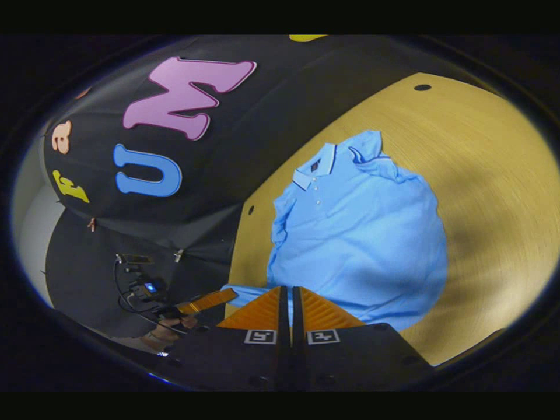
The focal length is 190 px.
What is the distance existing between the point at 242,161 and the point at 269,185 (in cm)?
17.1

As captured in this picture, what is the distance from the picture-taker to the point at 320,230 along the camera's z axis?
39.3 centimetres

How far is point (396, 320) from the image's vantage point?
16.7 cm

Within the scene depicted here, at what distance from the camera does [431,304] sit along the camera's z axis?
5.53 inches

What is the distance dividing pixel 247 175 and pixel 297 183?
0.971ft

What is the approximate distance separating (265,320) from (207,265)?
39.26 inches

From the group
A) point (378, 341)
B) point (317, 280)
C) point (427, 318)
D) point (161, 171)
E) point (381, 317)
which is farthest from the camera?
point (161, 171)

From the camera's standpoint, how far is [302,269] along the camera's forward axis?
1.252 ft

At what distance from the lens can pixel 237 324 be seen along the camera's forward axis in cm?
8.1

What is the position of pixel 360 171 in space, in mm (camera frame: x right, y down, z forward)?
(166, -91, 354)

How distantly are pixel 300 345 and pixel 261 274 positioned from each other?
1.752 feet

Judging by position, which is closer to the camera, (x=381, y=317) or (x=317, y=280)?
(x=381, y=317)

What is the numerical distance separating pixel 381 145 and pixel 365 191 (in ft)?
0.415

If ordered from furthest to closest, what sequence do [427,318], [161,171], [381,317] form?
[161,171] > [381,317] > [427,318]

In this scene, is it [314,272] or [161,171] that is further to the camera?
[161,171]

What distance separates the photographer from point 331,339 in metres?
0.060

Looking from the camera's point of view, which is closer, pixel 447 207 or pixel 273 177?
pixel 447 207

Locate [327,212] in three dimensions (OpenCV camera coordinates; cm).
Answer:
(10.4, 0.5, 39.7)

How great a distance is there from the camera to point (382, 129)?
0.339m

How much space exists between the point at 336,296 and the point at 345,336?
0.797 ft

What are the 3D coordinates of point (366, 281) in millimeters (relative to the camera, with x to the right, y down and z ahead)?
(130, 122, 241)

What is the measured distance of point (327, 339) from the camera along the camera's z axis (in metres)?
0.061

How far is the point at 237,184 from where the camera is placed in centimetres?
79.2
